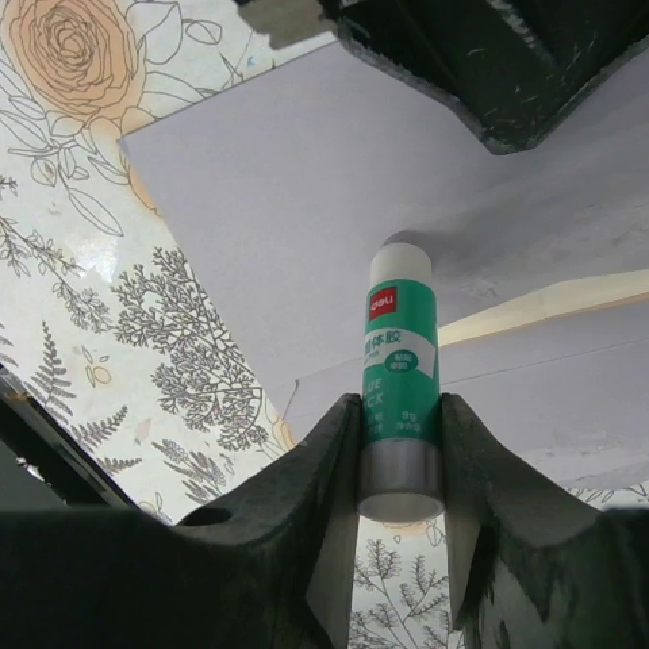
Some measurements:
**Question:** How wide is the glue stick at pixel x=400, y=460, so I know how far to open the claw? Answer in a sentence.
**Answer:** Side to side, the width of the glue stick at pixel x=400, y=460 is about 18 millimeters.

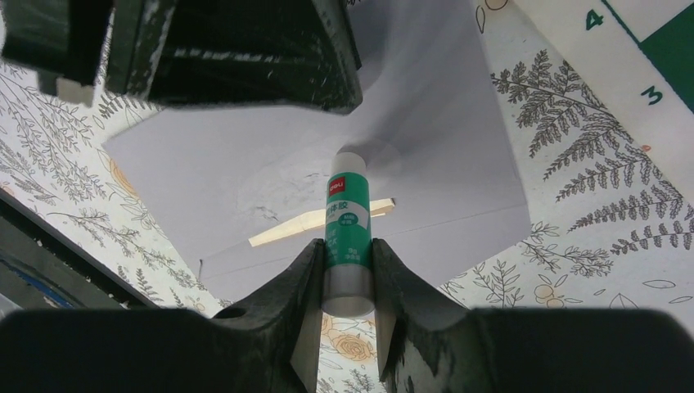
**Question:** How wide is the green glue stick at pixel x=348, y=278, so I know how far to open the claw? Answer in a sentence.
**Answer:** Side to side, the width of the green glue stick at pixel x=348, y=278 is about 18 millimeters.

